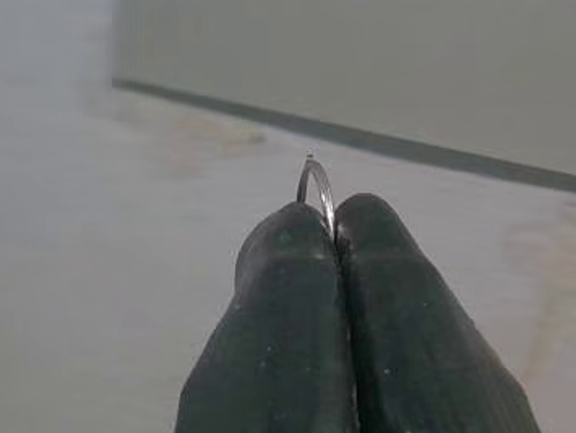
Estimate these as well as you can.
(1) distance camera the spot at (456,208)
[millimeters]
Solution: 359 millimetres
(2) How far does the spot at (434,122) lie from the point of view of this shot in millimeters?
Solution: 345 millimetres
(3) If you measured from the camera, would the spot at (382,422) or the spot at (442,130) be closer?
Solution: the spot at (382,422)
(4) the camera and the spot at (309,8) more than 140 millimetres apart? Answer yes or no.
Solution: yes
(5) Please determine how far apart the spot at (122,263) and the spot at (500,383) are. [millimeters]
Solution: 398 millimetres
(6) So how far away from us is the spot at (500,383) in this picture in millimeters?
Solution: 65 millimetres
(7) distance from the spot at (434,122) to the spot at (442,130) in millimeters?
Solution: 6 millimetres
